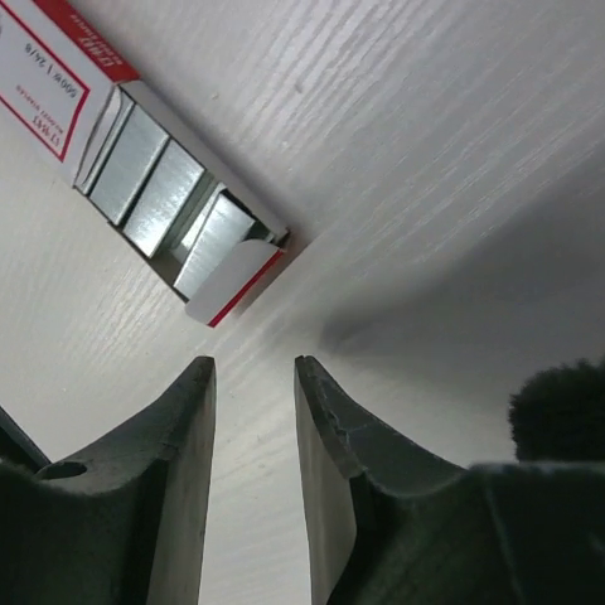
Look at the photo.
Is the gripper to the left of the white-and-red box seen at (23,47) in the image?
Options: No | Yes
Answer: No
Would a 0.03 m advance of the TCP along its approach vector fall short of the white-and-red box?
Options: No | Yes
Answer: Yes
